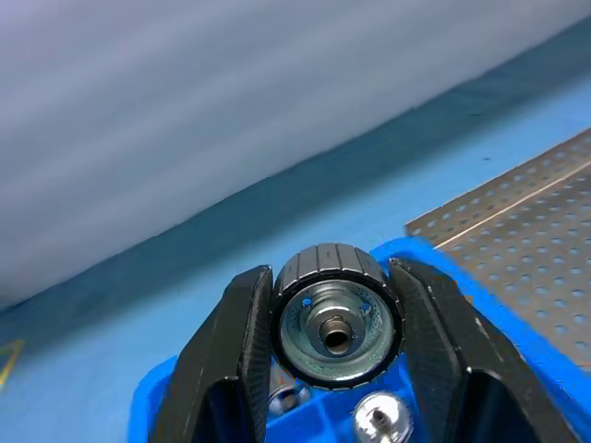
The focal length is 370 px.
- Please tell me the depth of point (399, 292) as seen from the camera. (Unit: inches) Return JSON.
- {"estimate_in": 3.6}
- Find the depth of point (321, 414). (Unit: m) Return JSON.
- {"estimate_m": 0.224}
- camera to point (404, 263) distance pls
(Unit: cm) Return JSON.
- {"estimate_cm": 9.3}
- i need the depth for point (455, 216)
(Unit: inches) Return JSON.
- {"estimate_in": 13.4}
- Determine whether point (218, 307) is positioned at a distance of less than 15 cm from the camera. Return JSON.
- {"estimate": true}
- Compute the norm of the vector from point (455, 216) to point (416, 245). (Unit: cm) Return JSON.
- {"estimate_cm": 8.6}
